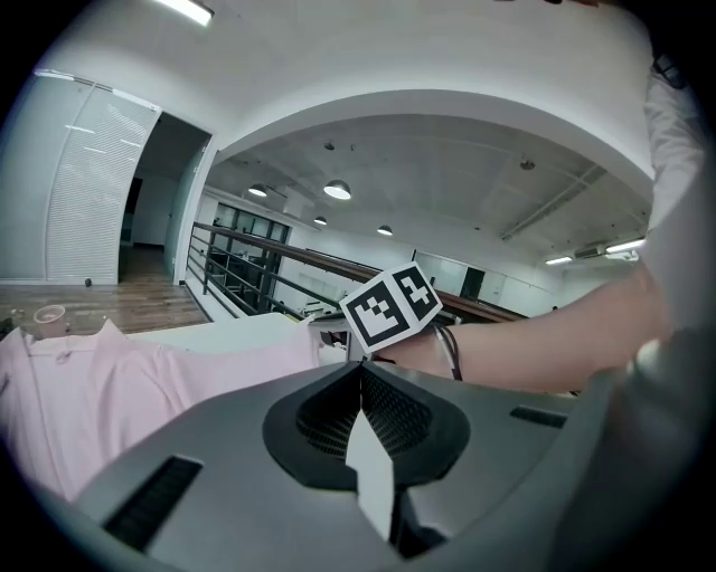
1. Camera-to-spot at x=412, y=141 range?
2.38 metres or so.
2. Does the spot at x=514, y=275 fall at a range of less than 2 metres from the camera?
nope
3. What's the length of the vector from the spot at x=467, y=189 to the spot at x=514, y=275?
It's about 4.01 metres.
